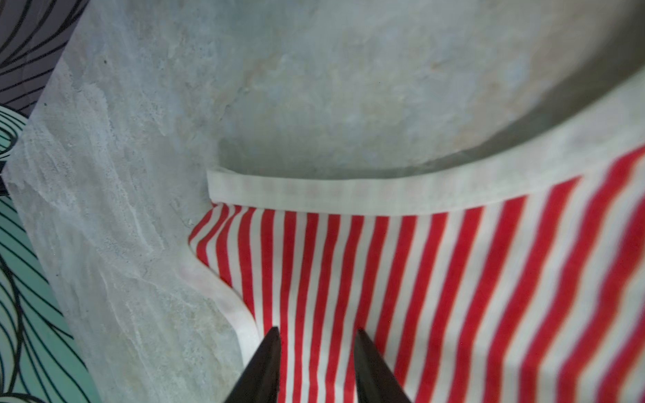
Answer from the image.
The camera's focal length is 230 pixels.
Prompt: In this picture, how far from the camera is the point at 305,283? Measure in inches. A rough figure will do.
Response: 4

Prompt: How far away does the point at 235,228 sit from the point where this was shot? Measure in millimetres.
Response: 105

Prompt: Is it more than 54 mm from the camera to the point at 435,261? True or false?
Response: true

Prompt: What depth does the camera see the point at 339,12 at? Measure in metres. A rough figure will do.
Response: 0.08

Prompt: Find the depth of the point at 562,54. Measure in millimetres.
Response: 64

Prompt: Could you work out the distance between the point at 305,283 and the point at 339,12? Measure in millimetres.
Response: 96

